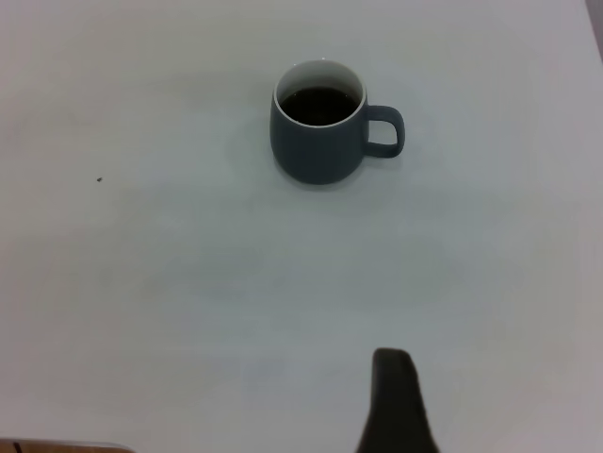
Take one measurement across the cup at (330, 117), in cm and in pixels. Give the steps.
True size ≈ 10.8 cm
Opposite edges: (306, 62), (353, 171)
Apparent size = sqrt((353 - 306)^2 + (171 - 62)^2) = 119 px
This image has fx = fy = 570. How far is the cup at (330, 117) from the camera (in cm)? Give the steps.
Distance from the camera = focal length * true size / apparent size = 570 * 10.8 / 119 = 51.7 cm
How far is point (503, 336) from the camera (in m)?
0.476
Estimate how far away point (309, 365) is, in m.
0.461
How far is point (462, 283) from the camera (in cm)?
49.7
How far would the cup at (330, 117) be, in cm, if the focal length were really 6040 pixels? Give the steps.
Distance from the camera = focal length * true size / apparent size = 6040 * 10.8 / 119 = 548.2 cm
